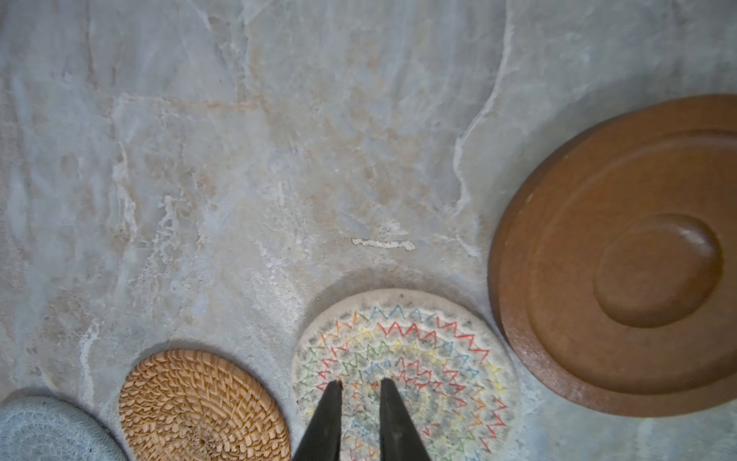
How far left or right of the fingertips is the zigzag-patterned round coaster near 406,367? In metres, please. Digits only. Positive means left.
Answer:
-0.022
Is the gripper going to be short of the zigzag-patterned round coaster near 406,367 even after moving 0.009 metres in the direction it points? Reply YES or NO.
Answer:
YES.
